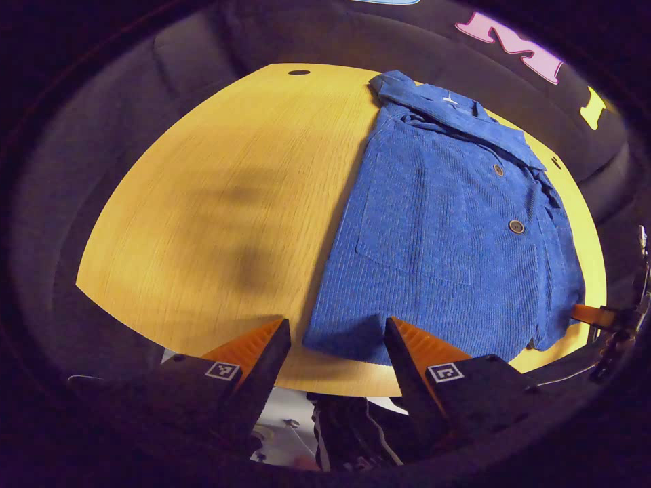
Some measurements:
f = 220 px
### Which is the closer of the two, the spot at pixel (x=217, y=265) or the yellow wooden table at (x=229, y=203)?
The spot at pixel (x=217, y=265).

### Which is the closer of the two, the blue corduroy jacket at (x=446, y=230) or the spot at pixel (x=217, y=322)?
The spot at pixel (x=217, y=322).

### Which is the closer of the two, the spot at pixel (x=497, y=170) or the spot at pixel (x=201, y=318)?
The spot at pixel (x=201, y=318).

### Which is the closer of the two, the spot at pixel (x=338, y=175) or the spot at pixel (x=312, y=240)?
The spot at pixel (x=312, y=240).

### How far is the yellow wooden table at (x=229, y=203) to the blue corduroy jacket at (x=446, y=230)?
Roughly 19.1 centimeters.

### What is the direct line distance between the spot at pixel (x=217, y=265) and the spot at pixel (x=338, y=175)?
Roughly 14.0 centimeters.

